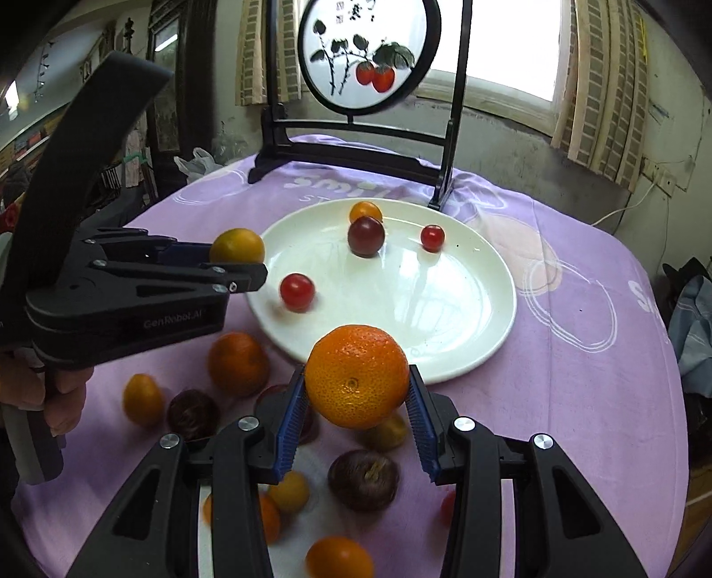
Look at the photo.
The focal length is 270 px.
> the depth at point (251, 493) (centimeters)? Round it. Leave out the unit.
5
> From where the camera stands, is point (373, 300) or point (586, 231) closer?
point (373, 300)
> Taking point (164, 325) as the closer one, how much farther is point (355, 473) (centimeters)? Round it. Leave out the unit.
6
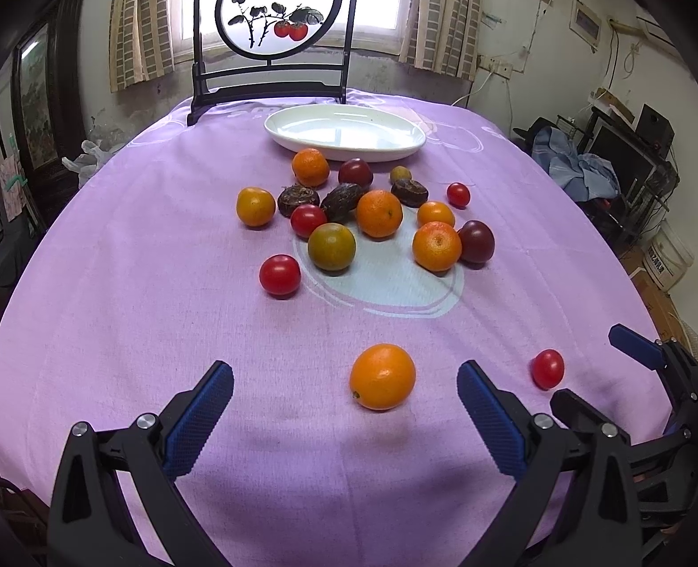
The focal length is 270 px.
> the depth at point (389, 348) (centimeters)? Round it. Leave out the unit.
15
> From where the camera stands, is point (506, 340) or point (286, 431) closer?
point (286, 431)
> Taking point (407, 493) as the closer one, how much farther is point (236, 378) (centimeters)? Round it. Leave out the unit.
4
